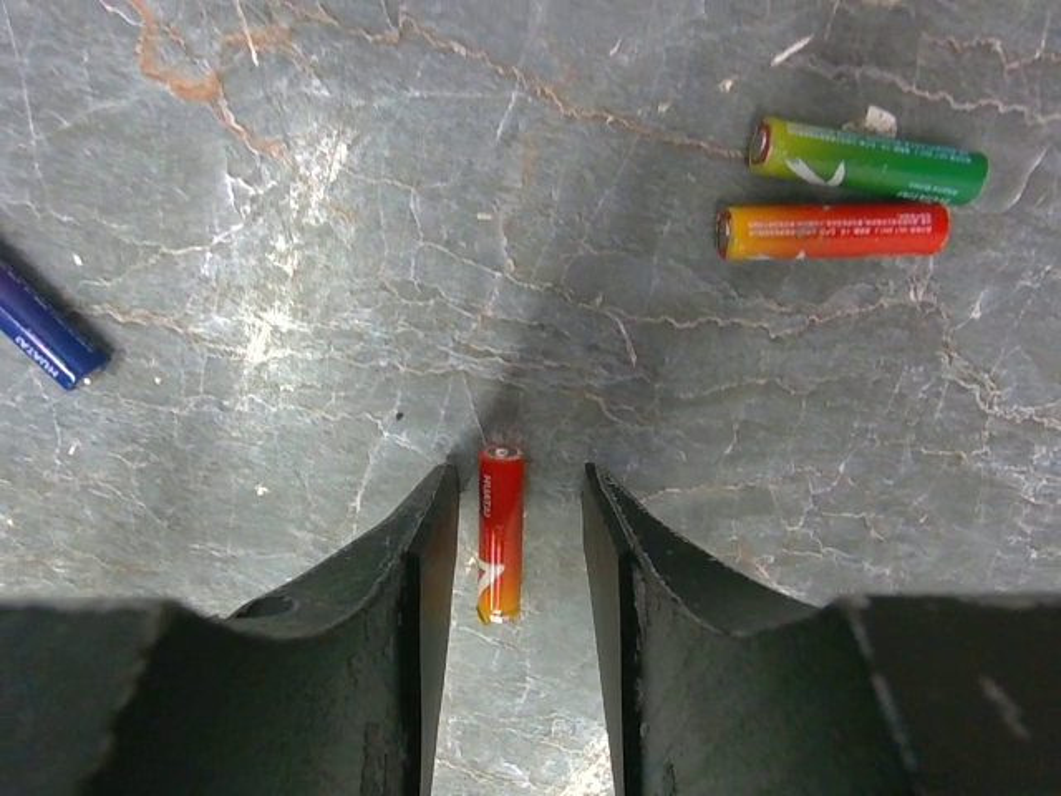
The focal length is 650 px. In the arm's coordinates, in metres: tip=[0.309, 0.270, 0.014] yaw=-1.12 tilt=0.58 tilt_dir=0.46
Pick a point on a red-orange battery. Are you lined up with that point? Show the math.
Red-orange battery: at (499, 460)
Where the gripper would land: (517, 478)
Offset right in the image: about -0.004 m
Offset up in the image: about 0.005 m
Image right, in the arm's axes = (cos(yaw), sin(yaw)) = (cos(-1.12), sin(-1.12)) = (0.436, -0.900)
Image up, in the arm's axes = (-sin(yaw), cos(yaw)) = (0.900, 0.436)
Move = offset right * image right + offset up * image up = -0.004 * (0.436, -0.900) + 0.005 * (0.900, 0.436) = (0.003, 0.006) m
Target = tip + move = (0.309, 0.270) + (0.003, 0.006) = (0.312, 0.276) m
Distance to move = sqrt(0.003^2 + 0.006^2) = 0.007 m
Lined up (within 0.02 m)? 0.007 < 0.02, so yes
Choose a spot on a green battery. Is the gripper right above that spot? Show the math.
Green battery: at (874, 165)
Where the gripper would land: (517, 478)
Offset right in the image: about 0.067 m
Offset up in the image: about 0.068 m
Image right, in the arm's axes = (cos(yaw), sin(yaw)) = (cos(-1.12), sin(-1.12)) = (0.436, -0.900)
Image up, in the arm's axes = (-sin(yaw), cos(yaw)) = (0.900, 0.436)
Move = offset right * image right + offset up * image up = 0.067 * (0.436, -0.900) + 0.068 * (0.900, 0.436) = (0.090, -0.031) m
Target = tip + move = (0.309, 0.270) + (0.090, -0.031) = (0.399, 0.239) m
Distance to move = sqrt(0.090^2 + (-0.031)^2) = 0.095 m
Lined up (within 0.02 m)? 0.095 >= 0.02, so no
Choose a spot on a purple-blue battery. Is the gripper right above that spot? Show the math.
Purple-blue battery: at (35, 327)
Where the gripper would land: (517, 478)
Offset right in the image: about -0.100 m
Offset up in the image: about 0.037 m
Image right, in the arm's axes = (cos(yaw), sin(yaw)) = (cos(-1.12), sin(-1.12)) = (0.436, -0.900)
Image up, in the arm's axes = (-sin(yaw), cos(yaw)) = (0.900, 0.436)
Move = offset right * image right + offset up * image up = -0.100 * (0.436, -0.900) + 0.037 * (0.900, 0.436) = (-0.010, 0.106) m
Target = tip + move = (0.309, 0.270) + (-0.010, 0.106) = (0.299, 0.376) m
Distance to move = sqrt((-0.010)^2 + 0.106^2) = 0.106 m
Lined up (within 0.02 m)? 0.106 >= 0.02, so no
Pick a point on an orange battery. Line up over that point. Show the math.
Orange battery: at (801, 231)
Where the gripper would land: (517, 478)
Offset right in the image: about 0.055 m
Offset up in the image: about 0.056 m
Image right, in the arm's axes = (cos(yaw), sin(yaw)) = (cos(-1.12), sin(-1.12)) = (0.436, -0.900)
Image up, in the arm's axes = (-sin(yaw), cos(yaw)) = (0.900, 0.436)
Move = offset right * image right + offset up * image up = 0.055 * (0.436, -0.900) + 0.056 * (0.900, 0.436) = (0.074, -0.025) m
Target = tip + move = (0.309, 0.270) + (0.074, -0.025) = (0.383, 0.245) m
Distance to move = sqrt(0.074^2 + (-0.025)^2) = 0.078 m
Already lined up (within 0.02 m)? 0.078 >= 0.02, so no
